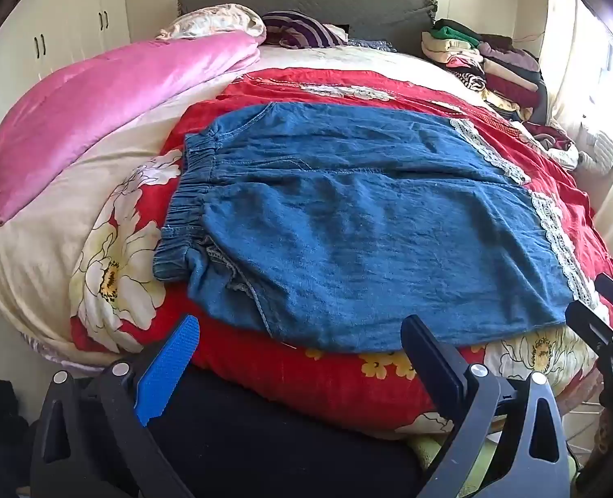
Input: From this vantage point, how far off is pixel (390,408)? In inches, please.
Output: ~5.8 inches
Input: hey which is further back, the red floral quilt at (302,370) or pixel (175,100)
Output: pixel (175,100)
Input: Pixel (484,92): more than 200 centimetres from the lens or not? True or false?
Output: false
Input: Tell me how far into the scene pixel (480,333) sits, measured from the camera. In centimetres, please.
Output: ~15.5 centimetres
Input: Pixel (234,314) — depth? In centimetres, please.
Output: ~15.5 centimetres
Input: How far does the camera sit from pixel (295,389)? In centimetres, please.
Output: ~15.7 centimetres
